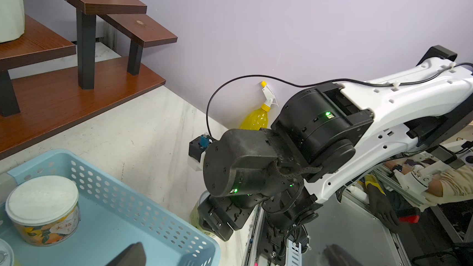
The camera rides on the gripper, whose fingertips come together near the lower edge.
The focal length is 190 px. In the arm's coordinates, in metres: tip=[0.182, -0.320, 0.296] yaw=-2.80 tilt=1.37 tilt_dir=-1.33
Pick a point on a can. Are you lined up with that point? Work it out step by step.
Can: at (42, 211)
Where the gripper would land if lowered vertically: below the image
Error right in the image ≈ -0.172 m
Error up in the image ≈ 0.093 m
Image right, in the arm's axes = (cos(yaw), sin(yaw)) = (cos(-2.80), sin(-2.80)) = (-0.942, -0.335)
Image up, in the arm's axes = (-sin(yaw), cos(yaw)) = (0.335, -0.942)
Move = error right × image right + error up × image up = -0.172 × (-0.942, -0.335) + 0.093 × (0.335, -0.942) = (0.193, -0.030) m
Target = tip + move = (0.182, -0.320) + (0.193, -0.030) = (0.375, -0.350) m
Length of the move = √(0.193² + (-0.030)²) = 0.195 m
Lined up (within 0.02 m)? 0.195 ≥ 0.02, so no
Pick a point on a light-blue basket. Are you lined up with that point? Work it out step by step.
Light-blue basket: at (122, 219)
Where the gripper would land if lowered vertically: below the image
Error right in the image ≈ -0.095 m
Error up in the image ≈ 0.143 m
Image right, in the arm's axes = (cos(yaw), sin(yaw)) = (cos(-2.80), sin(-2.80)) = (-0.942, -0.335)
Image up, in the arm's axes = (-sin(yaw), cos(yaw)) = (0.335, -0.942)
Move = error right × image right + error up × image up = -0.095 × (-0.942, -0.335) + 0.143 × (0.335, -0.942) = (0.137, -0.103) m
Target = tip + move = (0.182, -0.320) + (0.137, -0.103) = (0.319, -0.423) m
Length of the move = √(0.137² + (-0.103)²) = 0.171 m
Lined up (within 0.02 m)? 0.171 ≥ 0.02, so no
